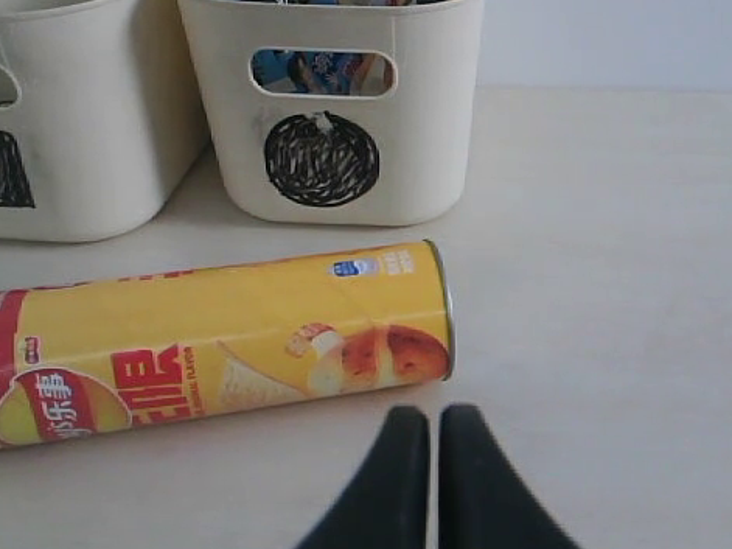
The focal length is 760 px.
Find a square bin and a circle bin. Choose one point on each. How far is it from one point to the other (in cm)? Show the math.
Square bin: pixel (80, 126), depth ≈ 41.6 cm
Circle bin: pixel (407, 134), depth ≈ 43.7 cm
Offset in the image plane ≈ 17.5 cm
Depth offset = 43.7 - 41.6 = 2.1 cm
Straight-line distance = √(offset in the image plane² + depth offset²) = √(17.5² + 2.1²) = 17.6 cm
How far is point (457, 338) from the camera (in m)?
0.400
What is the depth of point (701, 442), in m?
0.346
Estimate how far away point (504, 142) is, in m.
0.579
